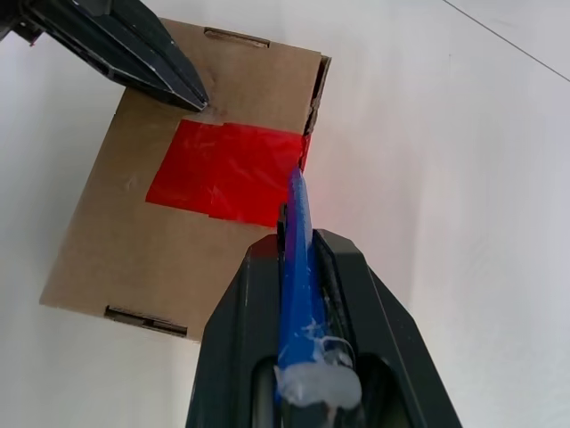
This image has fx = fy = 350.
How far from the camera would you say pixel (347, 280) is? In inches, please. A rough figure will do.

roughly 3 inches

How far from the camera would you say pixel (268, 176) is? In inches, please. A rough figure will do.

roughly 6 inches

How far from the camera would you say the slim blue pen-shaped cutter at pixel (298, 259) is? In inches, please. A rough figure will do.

roughly 3 inches

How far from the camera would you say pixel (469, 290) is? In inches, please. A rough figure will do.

roughly 8 inches

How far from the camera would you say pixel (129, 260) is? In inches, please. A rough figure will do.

roughly 5 inches

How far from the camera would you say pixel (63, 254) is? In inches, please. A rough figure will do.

roughly 5 inches

